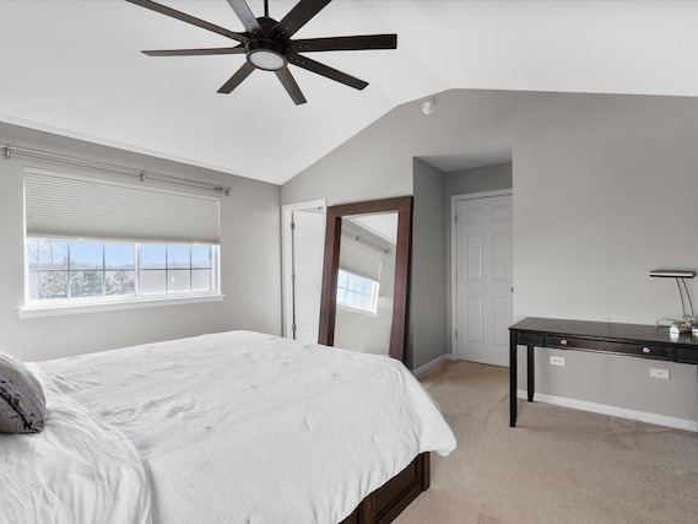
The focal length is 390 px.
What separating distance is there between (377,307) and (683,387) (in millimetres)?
2643

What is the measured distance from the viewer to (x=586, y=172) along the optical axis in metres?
3.07

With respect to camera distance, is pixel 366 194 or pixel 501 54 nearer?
pixel 501 54

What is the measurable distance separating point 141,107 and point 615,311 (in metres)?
4.19

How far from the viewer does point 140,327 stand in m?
3.90

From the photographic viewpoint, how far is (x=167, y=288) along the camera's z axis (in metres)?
4.24

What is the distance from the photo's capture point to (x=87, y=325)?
3.55 meters

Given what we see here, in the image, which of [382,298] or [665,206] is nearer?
[665,206]

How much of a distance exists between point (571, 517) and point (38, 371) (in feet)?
8.56

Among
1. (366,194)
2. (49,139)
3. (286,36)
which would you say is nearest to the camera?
(286,36)

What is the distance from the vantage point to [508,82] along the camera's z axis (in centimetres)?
323

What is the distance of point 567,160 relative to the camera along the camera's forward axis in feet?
10.4

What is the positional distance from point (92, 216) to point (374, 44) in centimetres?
303

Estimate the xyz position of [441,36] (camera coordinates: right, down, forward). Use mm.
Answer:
(650, -1590, 2706)

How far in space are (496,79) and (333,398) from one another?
294 centimetres

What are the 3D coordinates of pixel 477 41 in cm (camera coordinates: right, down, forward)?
(89, -153, 265)

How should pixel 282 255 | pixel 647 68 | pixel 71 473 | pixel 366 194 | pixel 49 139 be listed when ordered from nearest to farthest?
pixel 71 473, pixel 647 68, pixel 49 139, pixel 366 194, pixel 282 255

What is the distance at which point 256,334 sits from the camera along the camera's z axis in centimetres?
291

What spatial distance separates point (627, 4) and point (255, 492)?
269 cm

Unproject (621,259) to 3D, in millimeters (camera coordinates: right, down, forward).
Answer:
(2107, -19, 2926)

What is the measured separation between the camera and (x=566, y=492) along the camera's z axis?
2.02 metres

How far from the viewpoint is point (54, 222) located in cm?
337
